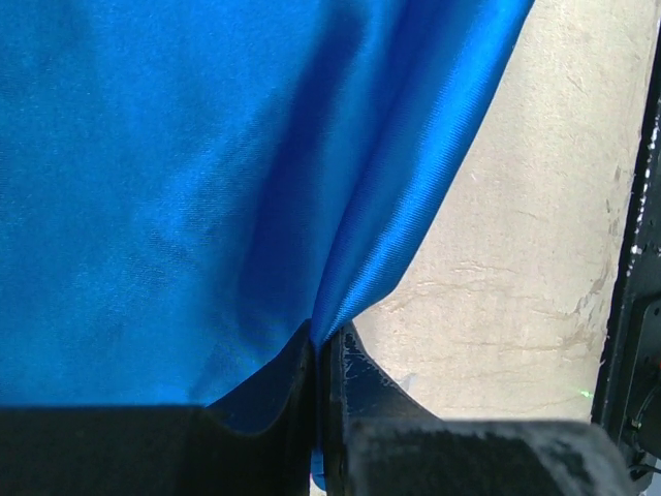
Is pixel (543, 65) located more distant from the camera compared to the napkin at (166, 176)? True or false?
true

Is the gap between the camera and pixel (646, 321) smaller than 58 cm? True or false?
true

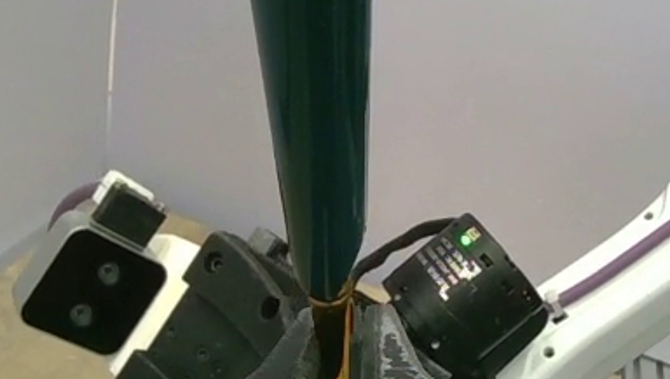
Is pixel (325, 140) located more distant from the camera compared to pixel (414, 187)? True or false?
false

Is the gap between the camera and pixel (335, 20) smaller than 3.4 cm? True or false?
false

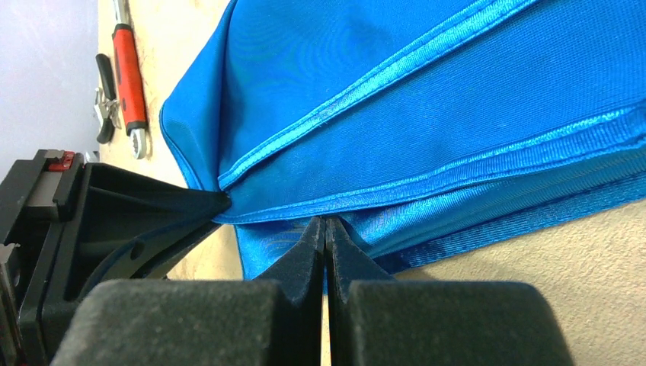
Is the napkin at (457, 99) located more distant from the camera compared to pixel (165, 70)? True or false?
false

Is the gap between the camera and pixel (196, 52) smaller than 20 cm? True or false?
false

